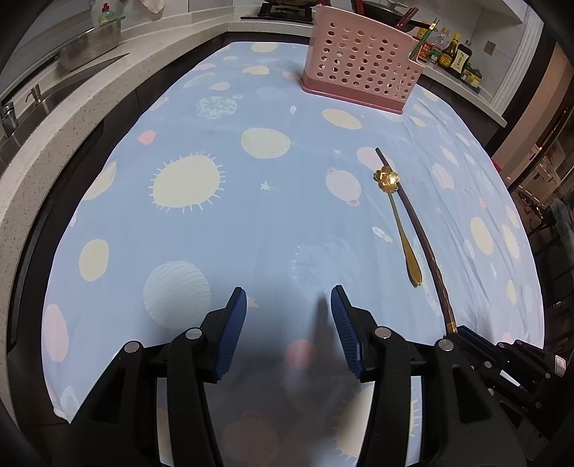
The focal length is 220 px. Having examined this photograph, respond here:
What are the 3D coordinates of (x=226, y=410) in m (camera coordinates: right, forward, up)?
(-0.036, 0.095, -0.104)

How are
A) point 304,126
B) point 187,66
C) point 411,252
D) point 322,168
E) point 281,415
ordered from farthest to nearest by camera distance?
point 187,66, point 304,126, point 322,168, point 411,252, point 281,415

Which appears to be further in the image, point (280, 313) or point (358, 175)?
point (358, 175)

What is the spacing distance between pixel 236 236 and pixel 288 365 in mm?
93

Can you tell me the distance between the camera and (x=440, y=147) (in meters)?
0.28

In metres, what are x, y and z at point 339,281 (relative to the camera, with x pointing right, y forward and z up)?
(0.036, 0.147, -0.033)

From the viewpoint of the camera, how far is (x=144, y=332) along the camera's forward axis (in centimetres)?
10.9

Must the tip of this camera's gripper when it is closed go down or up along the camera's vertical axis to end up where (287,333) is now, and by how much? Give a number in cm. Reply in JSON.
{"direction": "down", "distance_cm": 2.7}

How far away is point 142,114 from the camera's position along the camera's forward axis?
21.3 cm

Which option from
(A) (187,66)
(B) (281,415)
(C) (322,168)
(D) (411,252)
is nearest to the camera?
(B) (281,415)

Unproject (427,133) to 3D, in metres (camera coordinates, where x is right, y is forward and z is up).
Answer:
(0.238, 0.293, 0.168)

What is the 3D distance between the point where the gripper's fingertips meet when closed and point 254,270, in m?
0.03

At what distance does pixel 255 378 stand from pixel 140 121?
29.3cm

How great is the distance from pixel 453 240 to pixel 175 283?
10.09 inches

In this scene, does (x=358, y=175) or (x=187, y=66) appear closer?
(x=358, y=175)

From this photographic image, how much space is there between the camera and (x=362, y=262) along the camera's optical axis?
0.16 meters

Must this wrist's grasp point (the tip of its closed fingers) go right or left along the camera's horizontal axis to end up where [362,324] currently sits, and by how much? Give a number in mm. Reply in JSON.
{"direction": "right", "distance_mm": 33}

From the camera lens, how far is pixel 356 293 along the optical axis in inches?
5.68

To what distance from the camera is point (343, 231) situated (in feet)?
0.55

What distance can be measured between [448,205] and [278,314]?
227 mm

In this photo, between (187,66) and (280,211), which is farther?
(187,66)

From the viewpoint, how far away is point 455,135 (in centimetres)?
33.4

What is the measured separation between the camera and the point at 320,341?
125mm

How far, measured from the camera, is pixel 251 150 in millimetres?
198

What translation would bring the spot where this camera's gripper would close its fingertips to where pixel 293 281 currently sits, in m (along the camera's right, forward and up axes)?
(0.004, 0.013, 0.003)

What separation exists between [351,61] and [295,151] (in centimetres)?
18.7

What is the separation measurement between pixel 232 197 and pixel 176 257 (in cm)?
6.4
